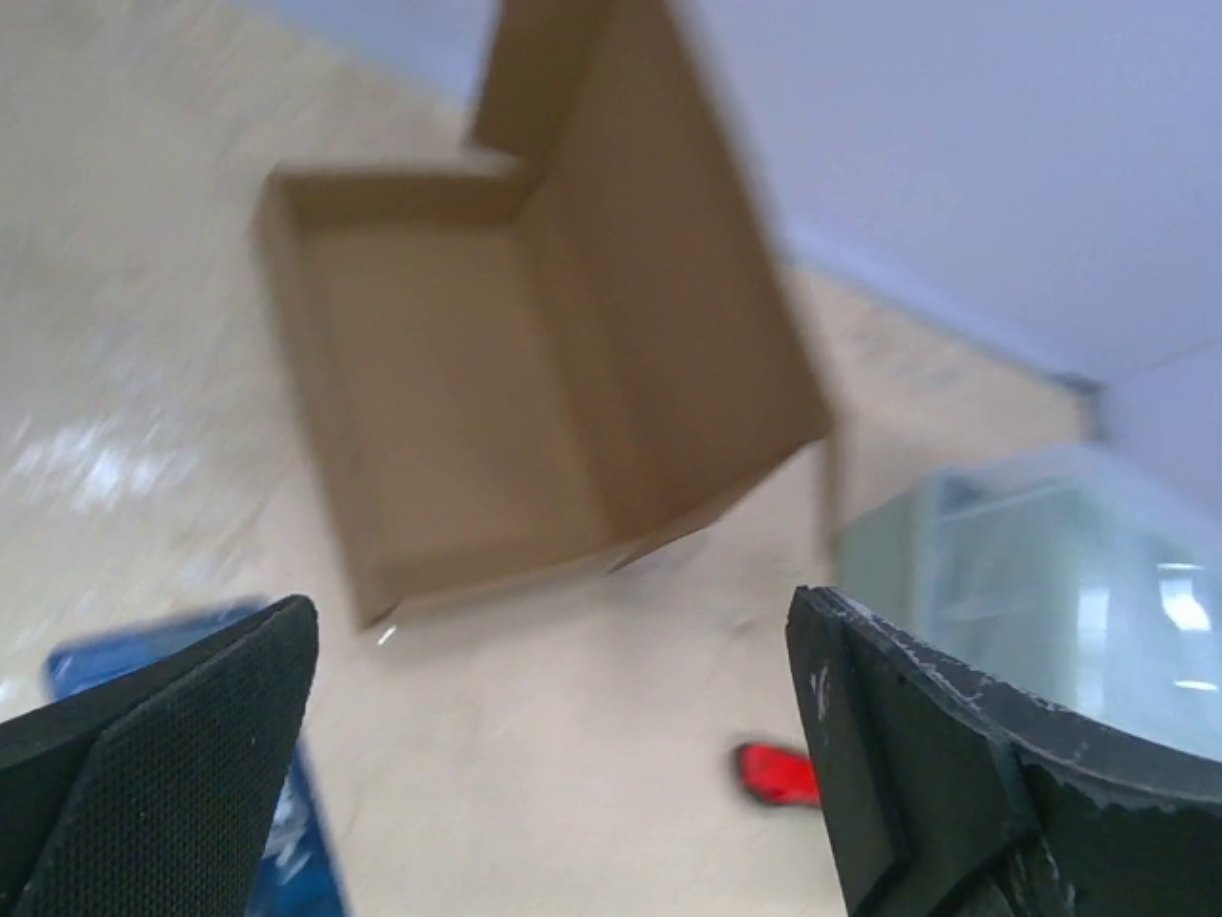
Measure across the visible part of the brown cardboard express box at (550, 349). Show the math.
Real size ≈ 30.5 cm
Opposite edges: (482, 93), (606, 557)
Apparent size = √((606 - 482)² + (557 - 93)²) = 480 px
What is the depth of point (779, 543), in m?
0.66
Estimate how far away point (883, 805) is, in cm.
11.4
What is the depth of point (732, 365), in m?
0.41
